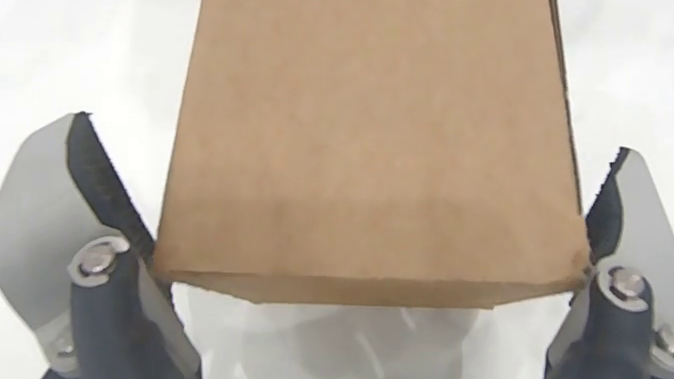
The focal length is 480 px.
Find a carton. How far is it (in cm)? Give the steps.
Position in the image: (370, 94)
Edges: (188, 73), (573, 143)
Size in pixels = sqrt((573 - 188)^2 + (143 - 73)^2) = 391 px
Actual size ≈ 8.3 cm
Depth = focal length * actual size / size in pixels = 480 * 8.3 / 391 = 10.2 cm
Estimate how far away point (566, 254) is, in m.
0.09
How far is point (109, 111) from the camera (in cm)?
18.5
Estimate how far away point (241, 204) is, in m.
0.09
